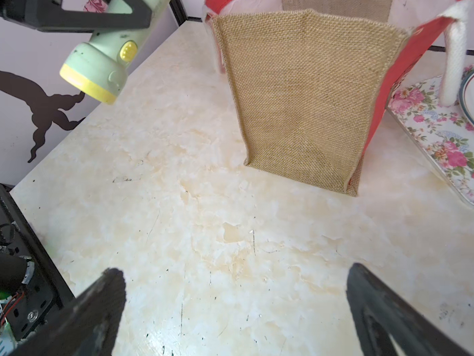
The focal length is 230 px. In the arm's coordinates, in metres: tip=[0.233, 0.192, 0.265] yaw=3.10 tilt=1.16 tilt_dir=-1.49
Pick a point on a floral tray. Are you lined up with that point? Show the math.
Floral tray: pixel (447, 151)
Going straight down, the gripper lands at: (287, 326)
Gap right in the picture ~ 0.264 m
Gap up in the picture ~ 0.198 m
Picture right, in the arm's axes = (cos(yaw), sin(yaw)) = (cos(3.10), sin(3.10)) = (-0.999, 0.042)
Picture up, in the arm's axes = (-sin(yaw), cos(yaw)) = (-0.042, -0.999)
Move = gap right * picture right + gap up * picture up = 0.264 * (-0.999, 0.042) + 0.198 * (-0.042, -0.999) = (-0.272, -0.187) m
Target = tip + move = (0.233, 0.192) + (-0.272, -0.187) = (-0.039, 0.005) m
Distance to move = sqrt((-0.272)**2 + (-0.187)**2) = 0.330 m
Lined up (within 0.02 m)? 0.330 >= 0.02, so no
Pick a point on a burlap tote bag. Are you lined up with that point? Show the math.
Burlap tote bag: pixel (306, 94)
Going straight down, the gripper lands at: (287, 326)
Gap right in the picture ~ 0.062 m
Gap up in the picture ~ 0.201 m
Picture right, in the arm's axes = (cos(yaw), sin(yaw)) = (cos(3.10), sin(3.10)) = (-0.999, 0.042)
Picture up, in the arm's axes = (-sin(yaw), cos(yaw)) = (-0.042, -0.999)
Move = gap right * picture right + gap up * picture up = 0.062 * (-0.999, 0.042) + 0.201 * (-0.042, -0.999) = (-0.070, -0.198) m
Target = tip + move = (0.233, 0.192) + (-0.070, -0.198) = (0.163, -0.006) m
Distance to move = sqrt((-0.070)**2 + (-0.198)**2) = 0.210 m
Lined up (within 0.02 m)? 0.210 >= 0.02, so no
